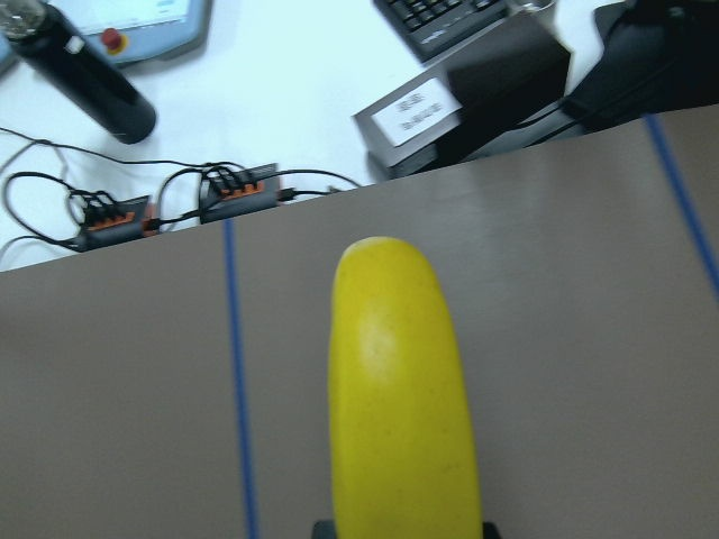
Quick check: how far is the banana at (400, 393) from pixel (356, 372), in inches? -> It comes to 0.5 inches.
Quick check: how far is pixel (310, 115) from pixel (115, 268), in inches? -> It comes to 11.9 inches.
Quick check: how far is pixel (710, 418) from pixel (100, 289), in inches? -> It comes to 21.0 inches.
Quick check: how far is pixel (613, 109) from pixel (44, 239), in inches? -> It comes to 26.8 inches.
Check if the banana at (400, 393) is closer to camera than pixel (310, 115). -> yes
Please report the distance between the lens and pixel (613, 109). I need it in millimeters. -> 494 millimeters from the camera.
